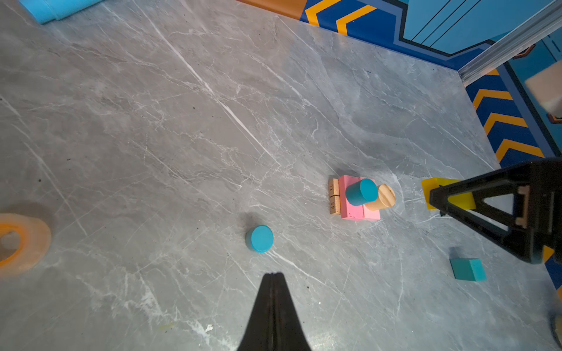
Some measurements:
[request] what is distance between the spot at (307, 23) and the spot at (404, 47)
In cm, please. Round it.
[reply] approx 30 cm
[request] what is distance between the spot at (178, 337) and the spot at (208, 148)
In cm, please. Round it.
[reply] approx 20 cm
[request] what is distance between the spot at (265, 239) and the spot at (266, 75)
In cm, please. Round it.
[reply] approx 26 cm
